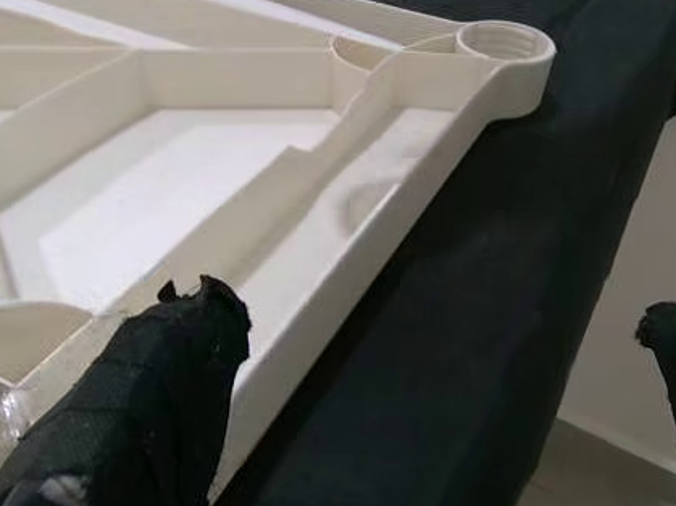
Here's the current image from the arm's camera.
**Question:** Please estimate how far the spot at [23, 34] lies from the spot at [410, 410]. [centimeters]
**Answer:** ~32.1 cm

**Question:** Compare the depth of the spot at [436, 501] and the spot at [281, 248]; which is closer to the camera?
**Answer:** the spot at [436, 501]

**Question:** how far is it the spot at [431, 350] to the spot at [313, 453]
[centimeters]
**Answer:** ~5.8 cm

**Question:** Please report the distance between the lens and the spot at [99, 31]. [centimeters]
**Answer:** ~42.9 cm

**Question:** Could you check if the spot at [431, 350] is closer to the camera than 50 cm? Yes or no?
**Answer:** yes

